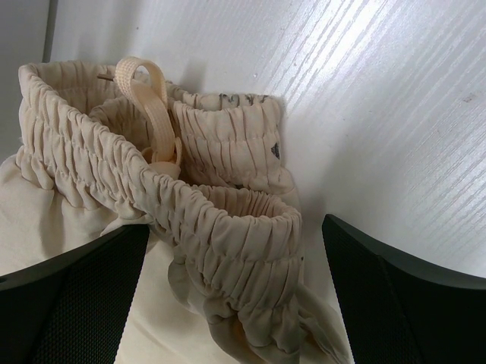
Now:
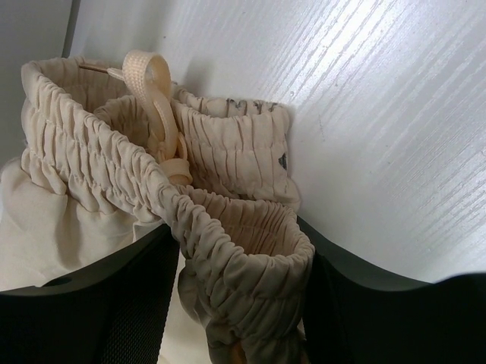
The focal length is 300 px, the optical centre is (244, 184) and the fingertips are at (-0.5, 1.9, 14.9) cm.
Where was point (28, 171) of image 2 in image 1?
[20, 166]
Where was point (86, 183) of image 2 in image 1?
[71, 178]
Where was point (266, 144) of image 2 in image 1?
[258, 134]
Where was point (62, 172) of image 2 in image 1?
[49, 167]
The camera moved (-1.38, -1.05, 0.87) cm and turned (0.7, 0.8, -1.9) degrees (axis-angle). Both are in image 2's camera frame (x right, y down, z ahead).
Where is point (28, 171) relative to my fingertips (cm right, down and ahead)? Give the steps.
In image 1: (20, 166)
Lens distortion: small
Without the rotation = (20, 166) rotated by (-0.7, -0.8, 1.9) degrees = (14, 162)
Disparity in x = 14 - 28 = -14 px
Pixels from centre = 14 - 244 = -230 px
Depth = (focal length · move right - pixels from centre · move ahead) / disparity = (300 · (-1.38) - (-230) · 0.87) / (-14) = (-414 - (-200.1)) / (-14) = -213.9 / (-14) = 15.3 cm
Right of the camera ≈ -11.2 cm
Down from the camera ≈ -0.7 cm
Offset = (right, down, depth) - fingertips = (-11.2, -0.7, 15.3) - (-0.5, 1.9, 14.9) = (-10.7, -2.6, 0.4) cm
Would the fingertips close on that exact spot? no
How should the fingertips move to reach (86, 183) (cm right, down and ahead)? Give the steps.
In image 1: (71, 178)
Lens distortion: small
Without the rotation = (71, 178) rotated by (-0.7, -0.8, 1.9) degrees = (66, 176)
Disparity in x = 66 - 86 = -20 px
Pixels from centre = 66 - 244 = -178 px
Depth = (focal length · move right - pixels from centre · move ahead) / disparity = (300 · (-1.38) - (-178) · 0.87) / (-20) = (-414 - (-154.86)) / (-20) = -259.14 / (-20) = 13.0 cm
Right of the camera = (x - centre x) · depth / focal length = (86 - 244) · 13.0 / 300 = -6.8 cm
Down from the camera = (y - centre y) · depth / focal length = (183 - 184) · 13.0 / 300 = 0.0 cm
Offset = (right, down, depth) - fingertips = (-6.8, 0.0, 13.0) - (-0.5, 1.9, 14.9) = (-6.3, -1.9, -1.9) cm
Would the fingertips close on that exact spot? no
